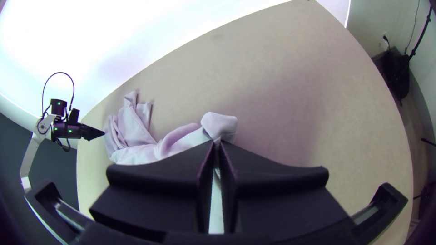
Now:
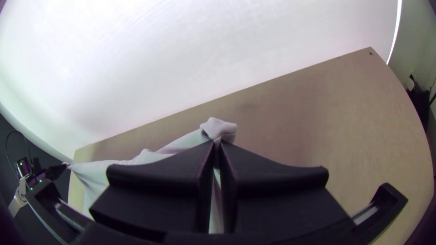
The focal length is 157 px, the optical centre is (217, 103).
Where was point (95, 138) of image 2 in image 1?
[104, 94]
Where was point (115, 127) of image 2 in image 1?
[123, 77]
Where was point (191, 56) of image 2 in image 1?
[181, 11]
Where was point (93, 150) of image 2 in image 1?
[103, 105]
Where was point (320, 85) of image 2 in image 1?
[264, 19]
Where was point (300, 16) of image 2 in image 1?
out of view
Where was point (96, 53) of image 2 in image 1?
[116, 16]
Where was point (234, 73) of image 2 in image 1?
[209, 20]
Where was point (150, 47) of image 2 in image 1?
[155, 8]
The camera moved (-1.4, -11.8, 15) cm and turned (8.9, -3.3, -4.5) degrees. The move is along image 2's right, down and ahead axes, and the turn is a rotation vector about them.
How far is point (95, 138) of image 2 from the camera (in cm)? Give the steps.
Same point in image 1: (104, 94)
Lens distortion: too large to triangulate
Depth by eye ≈ 44.6 cm
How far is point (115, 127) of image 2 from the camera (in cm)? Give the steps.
Same point in image 1: (123, 77)
Lens distortion: too large to triangulate
Depth by eye ≈ 39.7 cm
